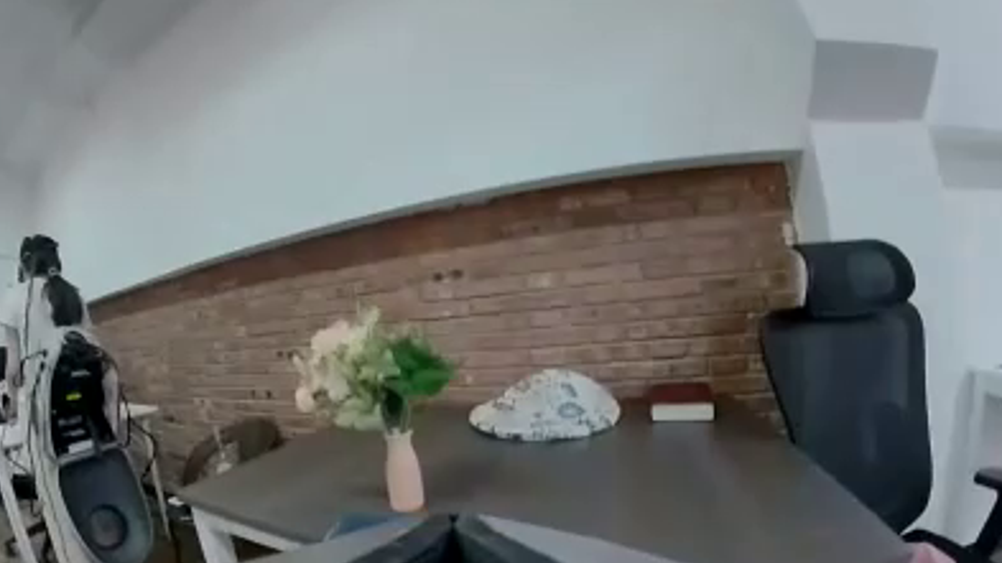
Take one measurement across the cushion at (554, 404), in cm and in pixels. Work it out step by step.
True size ≈ 41.7 cm
Edge pixels: (472, 411), (616, 399)
Size in pixels = sqrt((616 - 472)^2 + (411 - 399)^2) = 144 px
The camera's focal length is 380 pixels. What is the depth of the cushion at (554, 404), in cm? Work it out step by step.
Distance from the camera = focal length * true size / size in pixels = 380 * 41.7 / 144 = 110.0 cm
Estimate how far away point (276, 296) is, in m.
1.59
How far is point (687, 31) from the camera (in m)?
0.83
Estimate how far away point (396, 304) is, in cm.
137.8
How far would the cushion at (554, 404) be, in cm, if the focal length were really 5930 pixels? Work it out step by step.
Distance from the camera = focal length * true size / size in pixels = 5930 * 41.7 / 144 = 1717.2 cm
